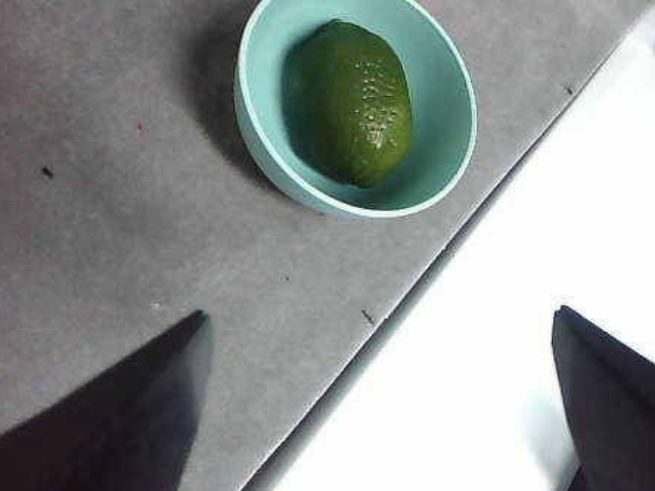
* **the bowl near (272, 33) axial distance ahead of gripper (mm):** 216
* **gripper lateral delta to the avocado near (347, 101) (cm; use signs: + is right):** -1.8
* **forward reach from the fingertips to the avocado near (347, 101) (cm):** 18.7
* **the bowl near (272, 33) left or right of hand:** left
